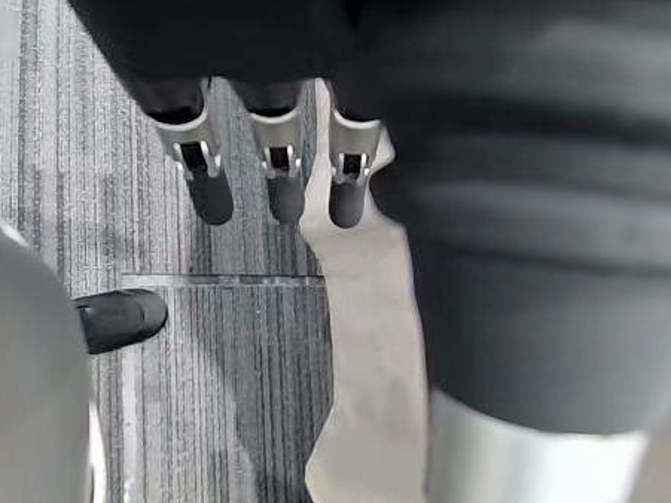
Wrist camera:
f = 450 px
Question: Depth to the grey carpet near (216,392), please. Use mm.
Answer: 516 mm.

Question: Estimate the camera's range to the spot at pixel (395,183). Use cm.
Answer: It's about 5.8 cm away.

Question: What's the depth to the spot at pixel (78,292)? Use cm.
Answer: Depth: 47.2 cm.

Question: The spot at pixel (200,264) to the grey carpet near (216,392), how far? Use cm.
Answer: About 15.2 cm apart.

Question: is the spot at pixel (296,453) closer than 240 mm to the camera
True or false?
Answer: False

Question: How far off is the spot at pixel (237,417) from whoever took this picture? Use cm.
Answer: I'd say 52.2 cm.

